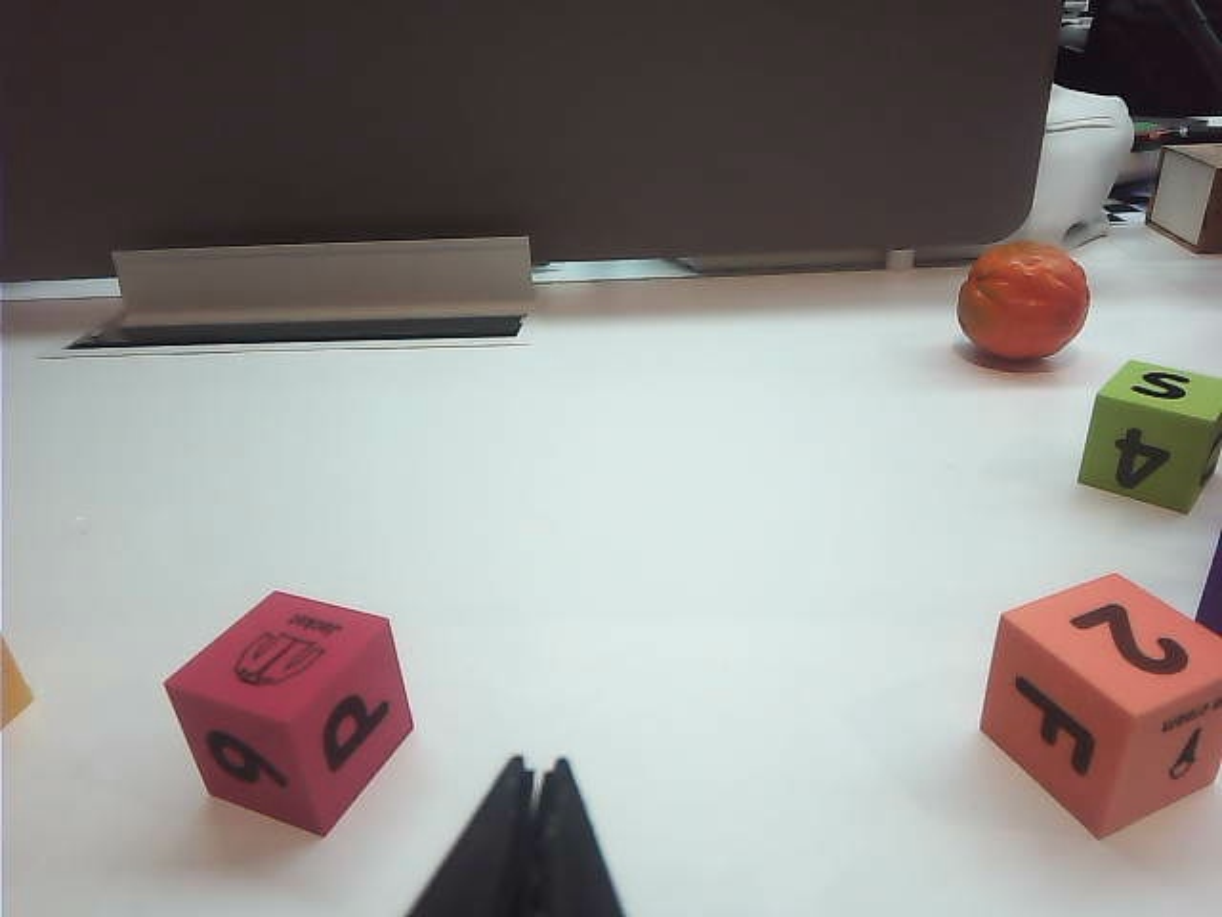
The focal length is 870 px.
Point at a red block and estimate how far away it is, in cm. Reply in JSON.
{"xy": [291, 705], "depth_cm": 26.3}
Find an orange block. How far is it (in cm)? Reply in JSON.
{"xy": [1104, 679], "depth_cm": 25.2}
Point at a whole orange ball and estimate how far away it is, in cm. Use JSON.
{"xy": [1024, 295], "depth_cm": 53.5}
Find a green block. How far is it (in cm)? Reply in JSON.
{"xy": [1156, 419], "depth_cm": 40.2}
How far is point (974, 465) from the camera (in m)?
0.462
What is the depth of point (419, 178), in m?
0.735
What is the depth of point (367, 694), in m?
0.290
